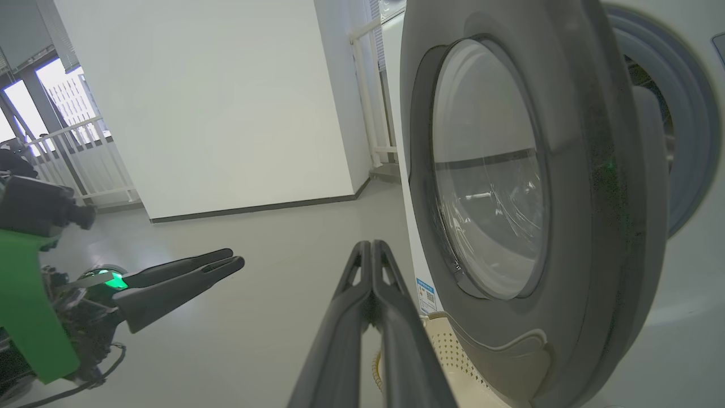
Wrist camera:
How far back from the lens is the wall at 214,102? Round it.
1.7 meters
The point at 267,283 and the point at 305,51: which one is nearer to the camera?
the point at 267,283
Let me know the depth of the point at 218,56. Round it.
1.6 meters
